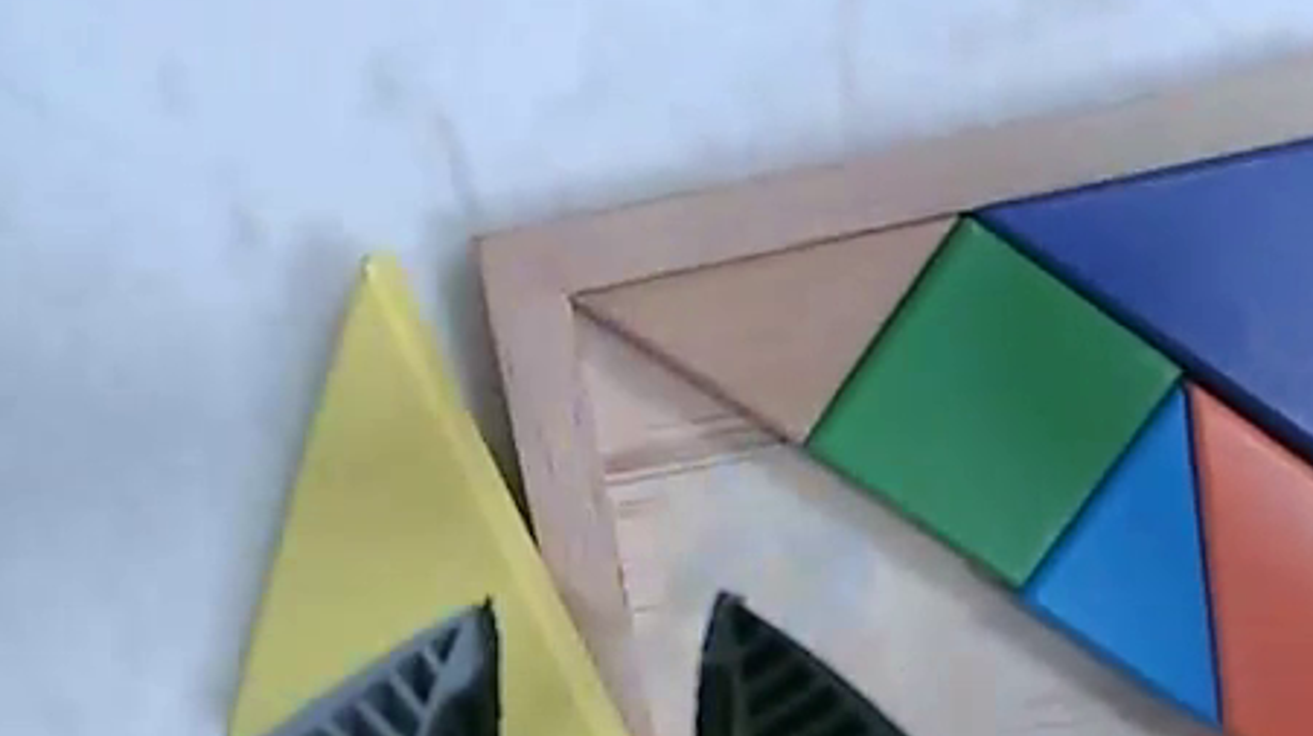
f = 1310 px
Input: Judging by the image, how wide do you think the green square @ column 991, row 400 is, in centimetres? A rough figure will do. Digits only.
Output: 3
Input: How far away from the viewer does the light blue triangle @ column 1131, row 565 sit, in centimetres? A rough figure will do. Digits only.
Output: 17
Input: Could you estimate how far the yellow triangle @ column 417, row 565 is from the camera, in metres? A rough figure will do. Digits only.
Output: 0.17
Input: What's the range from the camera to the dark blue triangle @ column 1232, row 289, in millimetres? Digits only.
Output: 163
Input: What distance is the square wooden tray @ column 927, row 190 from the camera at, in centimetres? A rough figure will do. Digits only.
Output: 16
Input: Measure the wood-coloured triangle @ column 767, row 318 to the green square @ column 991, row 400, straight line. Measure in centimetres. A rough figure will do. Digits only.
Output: 3
